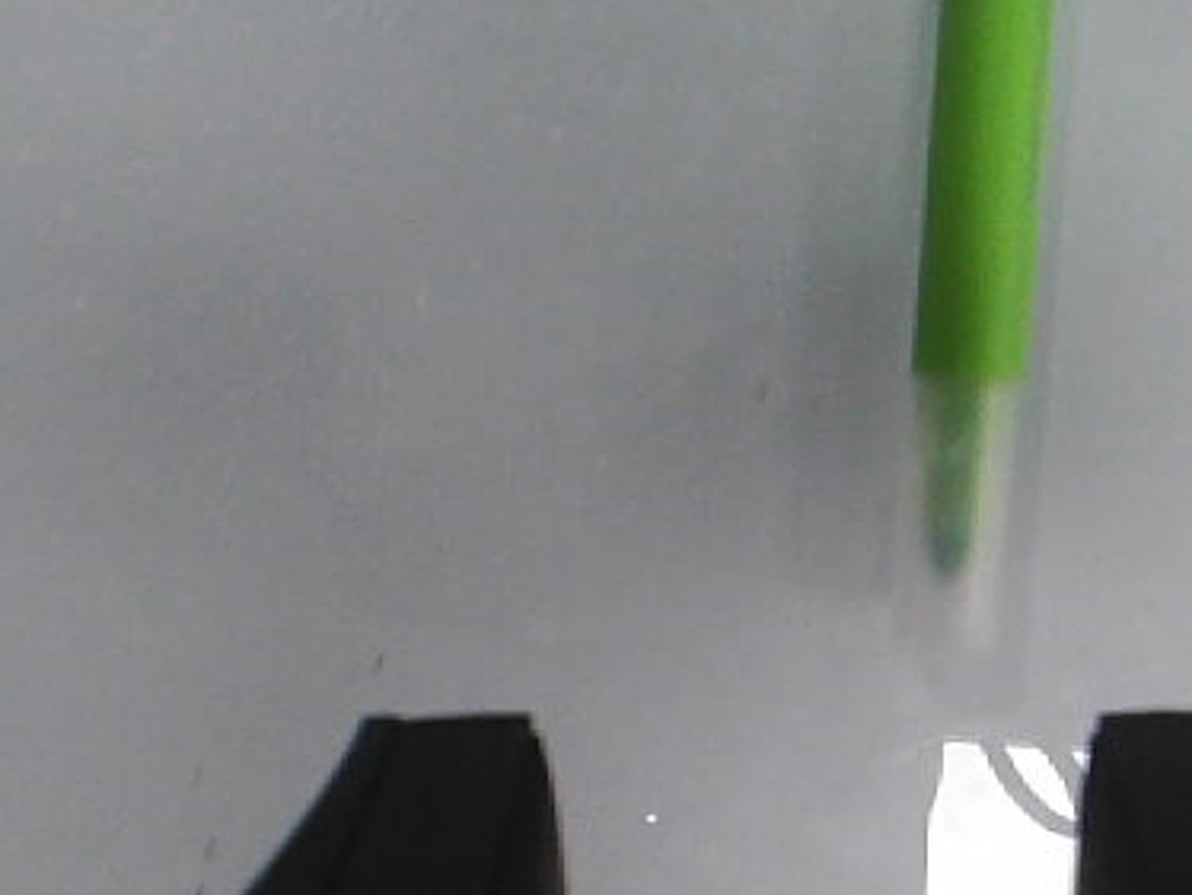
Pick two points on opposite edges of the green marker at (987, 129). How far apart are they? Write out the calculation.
Actual size ≈ 1.6 cm
Edges: (931, 125), (1042, 134)
Apparent size = sqrt((1042 - 931)^2 + (134 - 125)^2) = 111 px
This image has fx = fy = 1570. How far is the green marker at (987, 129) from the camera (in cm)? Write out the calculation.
Distance = focal length * actual size / apparent size = 1570 * 1.6 / 111 = 22.6 cm
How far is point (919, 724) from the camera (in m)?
0.228
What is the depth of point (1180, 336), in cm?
22.7
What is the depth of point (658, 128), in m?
0.229
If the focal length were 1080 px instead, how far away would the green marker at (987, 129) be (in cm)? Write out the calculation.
Distance = focal length * actual size / apparent size = 1080 * 1.6 / 111 = 15.6 cm
